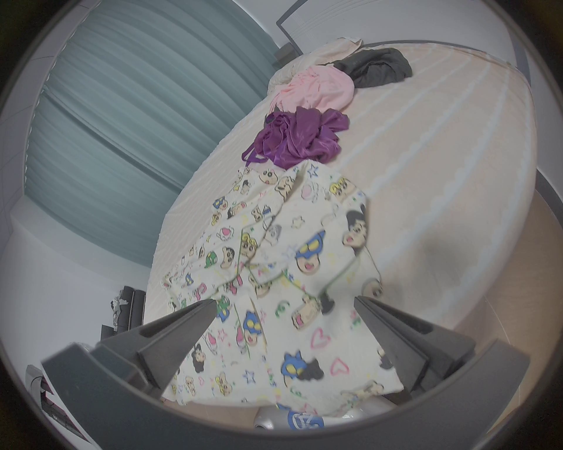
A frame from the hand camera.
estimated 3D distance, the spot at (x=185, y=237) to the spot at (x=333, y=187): 60.3cm
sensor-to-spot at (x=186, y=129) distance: 112.0cm
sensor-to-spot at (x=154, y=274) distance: 72.6cm
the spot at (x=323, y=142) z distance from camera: 23.2cm
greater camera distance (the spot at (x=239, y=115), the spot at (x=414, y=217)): the spot at (x=239, y=115)
